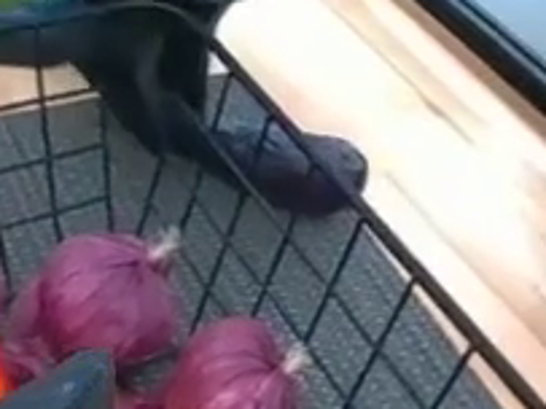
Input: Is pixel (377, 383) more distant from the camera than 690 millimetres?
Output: no
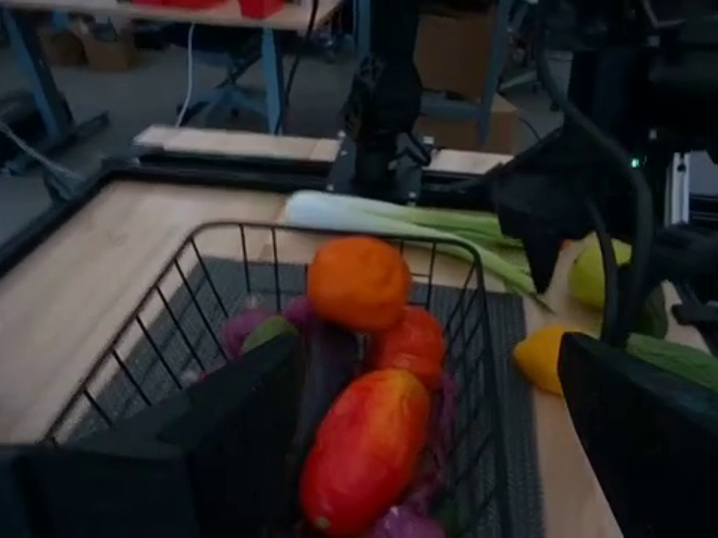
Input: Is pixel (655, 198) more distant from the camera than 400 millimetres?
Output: yes
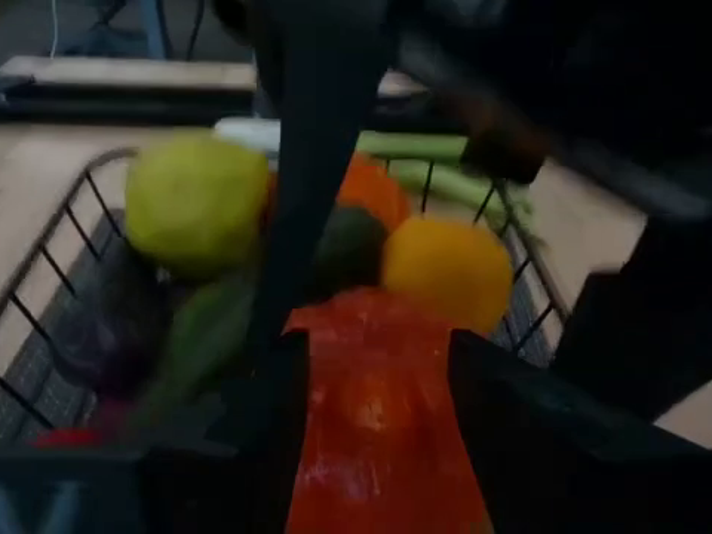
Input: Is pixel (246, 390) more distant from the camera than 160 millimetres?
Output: no
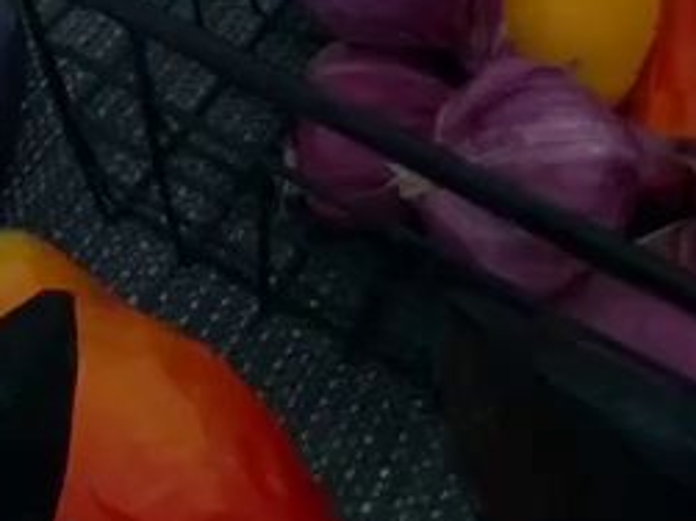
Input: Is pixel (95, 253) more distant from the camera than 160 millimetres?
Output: yes
